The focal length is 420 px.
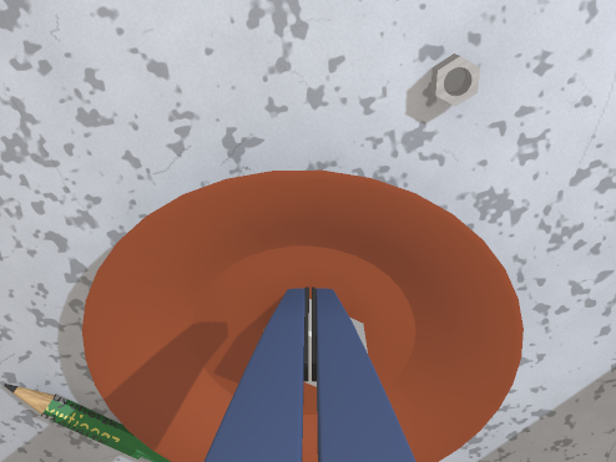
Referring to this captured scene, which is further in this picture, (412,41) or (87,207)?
(87,207)

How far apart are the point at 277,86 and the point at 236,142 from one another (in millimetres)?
24

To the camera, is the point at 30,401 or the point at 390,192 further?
the point at 30,401

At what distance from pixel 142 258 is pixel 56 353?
0.285ft

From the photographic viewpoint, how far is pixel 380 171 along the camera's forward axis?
0.151 m

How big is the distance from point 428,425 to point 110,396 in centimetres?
14.0

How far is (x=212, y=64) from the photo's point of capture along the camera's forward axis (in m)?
0.134

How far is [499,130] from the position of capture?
0.470ft

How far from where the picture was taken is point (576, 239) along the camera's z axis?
16.3cm

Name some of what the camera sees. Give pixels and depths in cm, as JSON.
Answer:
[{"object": "nut", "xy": [465, 86], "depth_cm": 13.3}, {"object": "pencil", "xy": [91, 425], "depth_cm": 20.6}, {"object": "plate", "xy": [267, 242], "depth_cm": 15.8}]

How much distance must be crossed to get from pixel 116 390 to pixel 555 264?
187mm

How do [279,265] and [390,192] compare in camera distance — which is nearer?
[390,192]

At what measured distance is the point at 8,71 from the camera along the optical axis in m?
0.136

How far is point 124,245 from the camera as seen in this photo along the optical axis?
142mm

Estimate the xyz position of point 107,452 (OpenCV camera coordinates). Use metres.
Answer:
(-0.108, 0.120, 0.230)

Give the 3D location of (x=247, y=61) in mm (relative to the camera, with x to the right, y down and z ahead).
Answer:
(-19, -53, 134)

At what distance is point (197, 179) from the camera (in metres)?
0.153

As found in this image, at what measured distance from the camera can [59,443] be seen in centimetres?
22.6
